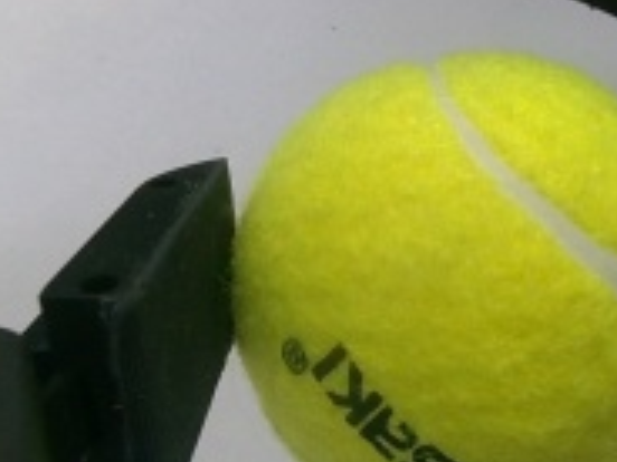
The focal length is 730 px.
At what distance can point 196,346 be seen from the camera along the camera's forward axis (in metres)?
0.096

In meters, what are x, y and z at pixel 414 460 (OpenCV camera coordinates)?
(0.013, 0.028, 0.087)

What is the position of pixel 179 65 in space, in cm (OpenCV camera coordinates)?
(-5.4, -7.1, 33.1)

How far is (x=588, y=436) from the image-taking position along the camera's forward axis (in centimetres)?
8.2

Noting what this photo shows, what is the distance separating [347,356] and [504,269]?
0.022 m

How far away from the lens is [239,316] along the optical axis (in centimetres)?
10.6

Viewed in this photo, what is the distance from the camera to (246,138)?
303mm

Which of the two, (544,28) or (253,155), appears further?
(544,28)

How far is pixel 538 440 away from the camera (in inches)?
3.21

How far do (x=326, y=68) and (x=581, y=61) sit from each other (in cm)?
13.2

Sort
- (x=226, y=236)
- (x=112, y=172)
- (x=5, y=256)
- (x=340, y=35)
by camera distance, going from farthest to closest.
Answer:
(x=340, y=35)
(x=112, y=172)
(x=5, y=256)
(x=226, y=236)

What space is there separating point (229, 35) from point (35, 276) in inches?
6.01

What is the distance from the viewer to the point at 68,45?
1.098 ft

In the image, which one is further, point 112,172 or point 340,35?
point 340,35

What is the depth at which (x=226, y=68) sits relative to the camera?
0.333 m

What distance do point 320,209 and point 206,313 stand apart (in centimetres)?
2.2

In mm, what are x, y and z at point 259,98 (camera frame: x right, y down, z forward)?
(-19, -56, 321)

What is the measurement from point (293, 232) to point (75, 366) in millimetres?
30

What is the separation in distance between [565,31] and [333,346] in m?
0.339

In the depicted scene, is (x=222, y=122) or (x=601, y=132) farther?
(x=222, y=122)

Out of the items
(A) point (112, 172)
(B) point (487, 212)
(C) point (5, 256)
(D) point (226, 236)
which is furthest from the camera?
(A) point (112, 172)

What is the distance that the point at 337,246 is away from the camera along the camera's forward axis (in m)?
0.088

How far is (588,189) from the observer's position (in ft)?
0.266
